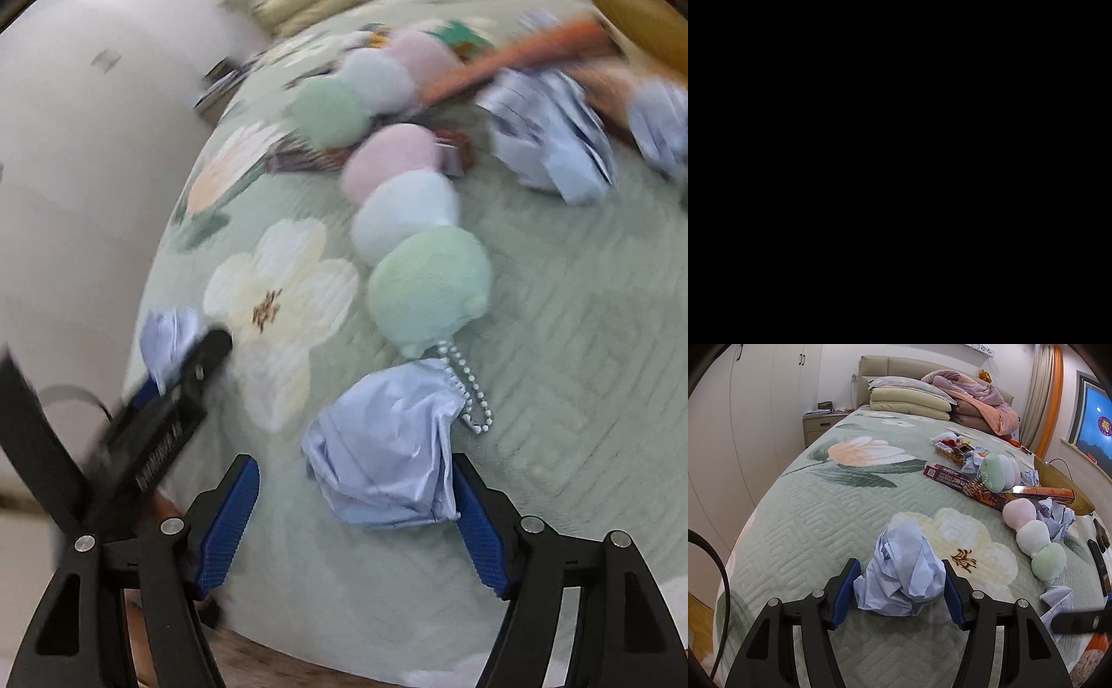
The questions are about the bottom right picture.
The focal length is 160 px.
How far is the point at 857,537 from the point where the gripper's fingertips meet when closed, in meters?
0.041

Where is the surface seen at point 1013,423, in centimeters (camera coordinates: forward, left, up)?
(96.5, -101.3, 85.2)

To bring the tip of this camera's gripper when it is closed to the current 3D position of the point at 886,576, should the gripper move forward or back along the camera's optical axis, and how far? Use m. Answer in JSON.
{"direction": "back", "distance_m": 0.040}

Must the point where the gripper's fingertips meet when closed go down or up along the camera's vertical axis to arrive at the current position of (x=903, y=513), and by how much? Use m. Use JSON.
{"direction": "up", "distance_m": 0.042}

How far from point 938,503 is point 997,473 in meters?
0.090

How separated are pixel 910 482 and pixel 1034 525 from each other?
168 mm

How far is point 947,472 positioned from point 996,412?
1.331 m

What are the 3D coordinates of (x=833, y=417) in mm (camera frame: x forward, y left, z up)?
(1243, 623, 987)

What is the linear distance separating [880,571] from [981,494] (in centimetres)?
17.6

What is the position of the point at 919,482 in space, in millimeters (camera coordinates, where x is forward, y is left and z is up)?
(217, -29, 52)

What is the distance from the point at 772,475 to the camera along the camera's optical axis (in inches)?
35.93

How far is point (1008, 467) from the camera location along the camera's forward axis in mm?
191

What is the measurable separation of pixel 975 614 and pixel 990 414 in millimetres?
1442

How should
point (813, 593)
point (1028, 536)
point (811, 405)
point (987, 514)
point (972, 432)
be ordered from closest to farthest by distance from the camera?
point (813, 593) → point (1028, 536) → point (987, 514) → point (972, 432) → point (811, 405)

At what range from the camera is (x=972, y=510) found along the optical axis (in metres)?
0.188

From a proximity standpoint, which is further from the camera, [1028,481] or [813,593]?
[1028,481]

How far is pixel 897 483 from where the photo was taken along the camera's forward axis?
20.9cm

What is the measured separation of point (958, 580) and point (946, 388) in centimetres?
149.1

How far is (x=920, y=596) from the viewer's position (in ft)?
0.267

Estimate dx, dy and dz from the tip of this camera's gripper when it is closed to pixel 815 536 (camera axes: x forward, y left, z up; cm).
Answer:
(0.1, 7.3, 2.1)

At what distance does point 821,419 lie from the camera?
1.232m

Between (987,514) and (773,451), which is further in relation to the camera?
(773,451)

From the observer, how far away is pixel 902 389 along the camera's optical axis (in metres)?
0.883

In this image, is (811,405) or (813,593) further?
(811,405)

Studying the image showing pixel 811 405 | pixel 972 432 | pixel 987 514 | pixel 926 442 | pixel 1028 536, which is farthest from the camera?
pixel 811 405

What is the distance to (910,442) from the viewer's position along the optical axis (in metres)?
0.363

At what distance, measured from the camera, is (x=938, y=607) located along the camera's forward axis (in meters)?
0.100
